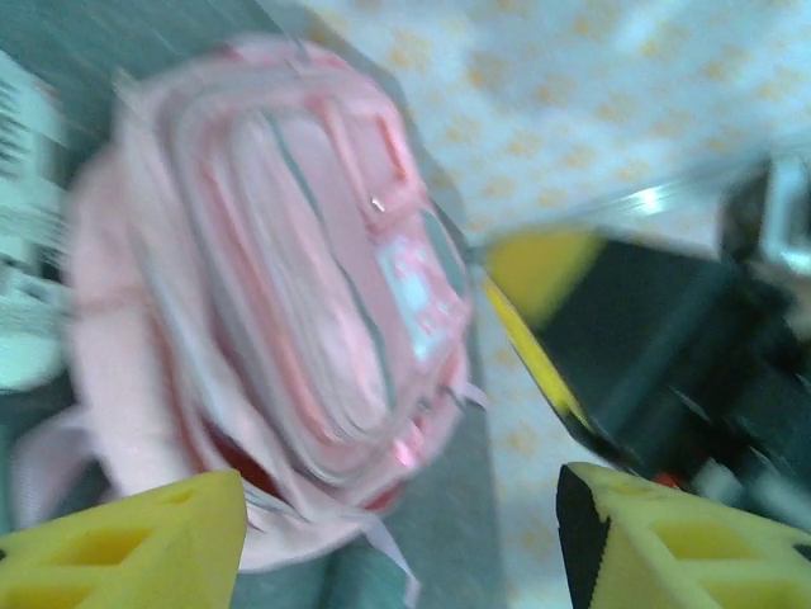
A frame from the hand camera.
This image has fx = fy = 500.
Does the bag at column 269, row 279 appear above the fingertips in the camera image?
Yes.
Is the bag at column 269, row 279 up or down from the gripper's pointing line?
Down.
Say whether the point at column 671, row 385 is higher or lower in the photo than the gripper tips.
Higher.
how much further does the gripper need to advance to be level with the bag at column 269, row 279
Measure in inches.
6.9 inches.
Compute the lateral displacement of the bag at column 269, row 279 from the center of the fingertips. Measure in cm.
Left by 7.4 centimeters.
